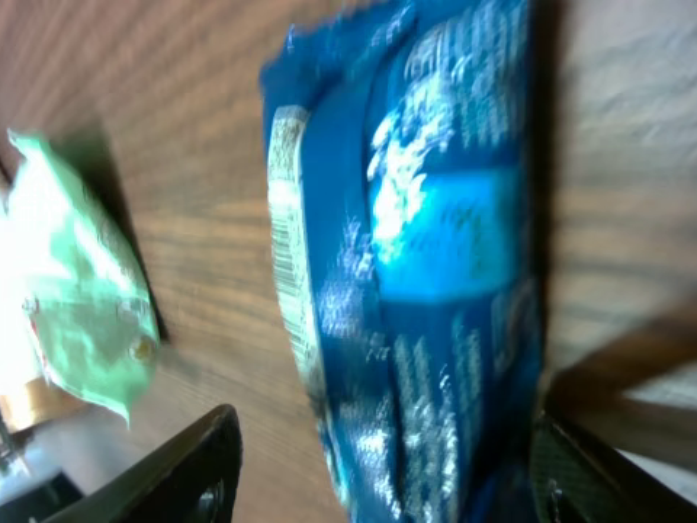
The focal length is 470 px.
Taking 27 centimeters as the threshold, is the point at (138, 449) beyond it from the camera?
yes

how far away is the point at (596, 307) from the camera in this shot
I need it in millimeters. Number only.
82

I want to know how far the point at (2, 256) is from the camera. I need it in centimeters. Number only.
30.2

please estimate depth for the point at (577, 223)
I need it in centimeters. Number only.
7.9

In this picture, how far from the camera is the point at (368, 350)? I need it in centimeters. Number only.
7.6

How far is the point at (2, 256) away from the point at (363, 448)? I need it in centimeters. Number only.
30.8

